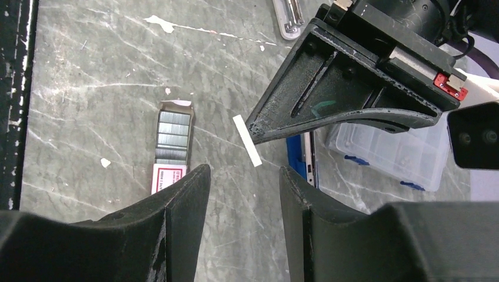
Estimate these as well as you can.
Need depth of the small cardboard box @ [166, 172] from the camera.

Approx. 28.5 cm.

